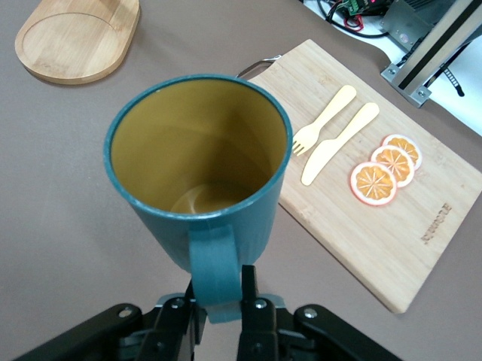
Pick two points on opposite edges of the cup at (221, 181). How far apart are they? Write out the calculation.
Real size ≈ 8.2 cm
Edges: (151, 232), (291, 131)
Size in the image = √((291 - 151)² + (232 - 131)²) = 173 px
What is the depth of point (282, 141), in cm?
15.2
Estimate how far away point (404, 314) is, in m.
0.315
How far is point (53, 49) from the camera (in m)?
0.386
